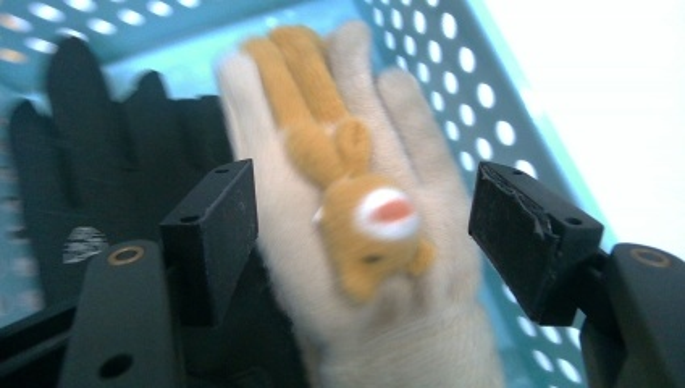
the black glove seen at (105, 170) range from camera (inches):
5.7
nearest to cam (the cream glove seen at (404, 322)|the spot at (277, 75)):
cream glove seen at (404, 322)
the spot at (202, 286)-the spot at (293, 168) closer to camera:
spot at (202, 286)
